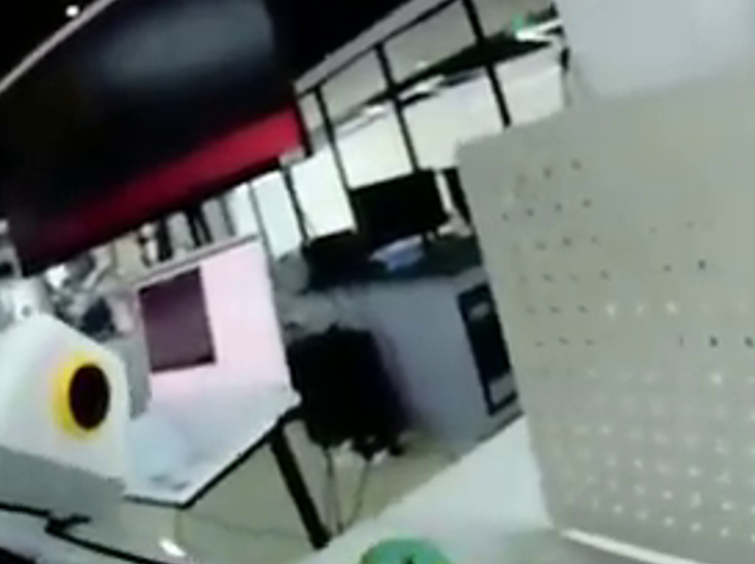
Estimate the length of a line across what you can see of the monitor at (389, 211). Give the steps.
Physical span ≈ 47.3 cm
Opposite edges: (358, 220), (441, 198)
Apparent span = √((441 - 358)² + (220 - 198)²) = 86 px
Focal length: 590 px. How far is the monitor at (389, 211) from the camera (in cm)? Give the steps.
Depth = focal length × physical span / apparent span = 590 × 47.3 / 86 = 324.5 cm
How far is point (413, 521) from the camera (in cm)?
62.7
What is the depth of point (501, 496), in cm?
62.1
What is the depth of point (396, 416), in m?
2.872
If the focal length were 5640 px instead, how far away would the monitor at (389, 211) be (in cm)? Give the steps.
Depth = focal length × physical span / apparent span = 5640 × 47.3 / 86 = 3102.0 cm
